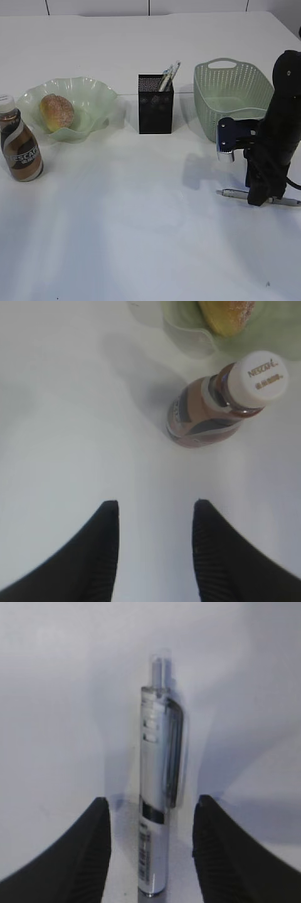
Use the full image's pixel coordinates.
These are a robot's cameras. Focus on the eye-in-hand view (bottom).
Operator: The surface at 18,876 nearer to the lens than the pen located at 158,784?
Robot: Yes.
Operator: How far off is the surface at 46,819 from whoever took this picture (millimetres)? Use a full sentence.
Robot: From where the picture was taken, the surface at 46,819 is about 135 millimetres away.
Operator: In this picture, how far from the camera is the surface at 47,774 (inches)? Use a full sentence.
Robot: The range from the camera to the surface at 47,774 is 5.1 inches.
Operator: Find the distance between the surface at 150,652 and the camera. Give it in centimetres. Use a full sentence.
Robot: The surface at 150,652 lies at roughly 11.2 centimetres from the camera.
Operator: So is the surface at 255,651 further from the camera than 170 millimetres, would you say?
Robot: No.
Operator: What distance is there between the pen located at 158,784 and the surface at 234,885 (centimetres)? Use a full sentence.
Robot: The surface at 234,885 lies at a distance from the pen located at 158,784 of about 5.1 centimetres.
